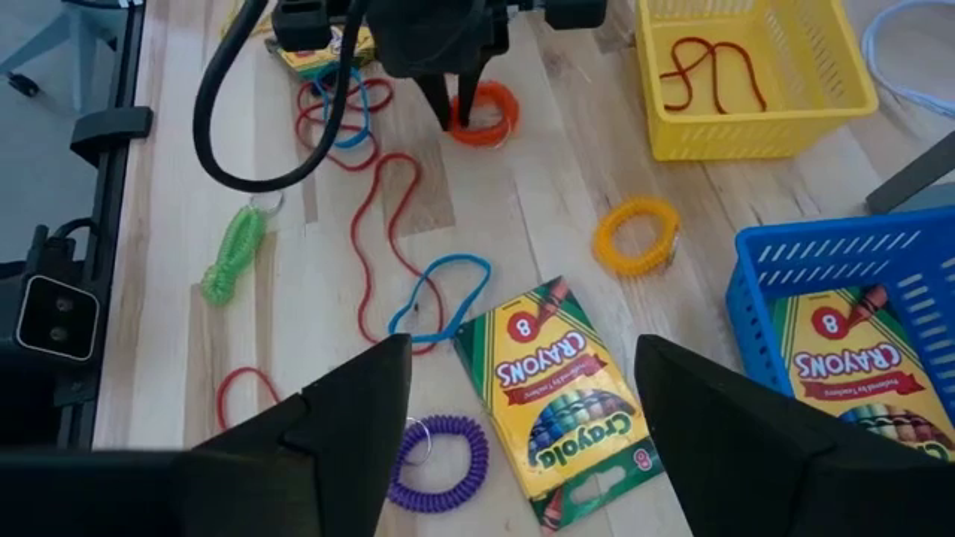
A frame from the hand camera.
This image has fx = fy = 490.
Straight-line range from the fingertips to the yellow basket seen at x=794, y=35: 33.9 centimeters.
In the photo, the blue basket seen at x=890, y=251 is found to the right of the gripper.
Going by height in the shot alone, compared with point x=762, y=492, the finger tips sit higher.
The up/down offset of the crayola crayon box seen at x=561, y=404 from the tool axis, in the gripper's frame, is 9.8 centimeters down.
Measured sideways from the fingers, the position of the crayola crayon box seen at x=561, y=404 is 3.3 centimeters right.
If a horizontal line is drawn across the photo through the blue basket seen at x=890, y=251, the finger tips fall below it.
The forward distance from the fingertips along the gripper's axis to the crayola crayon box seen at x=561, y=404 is 11.5 centimeters.
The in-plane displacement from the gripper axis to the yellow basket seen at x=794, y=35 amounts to 20.0 centimeters right and 9.0 centimeters up.
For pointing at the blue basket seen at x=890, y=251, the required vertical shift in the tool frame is down.
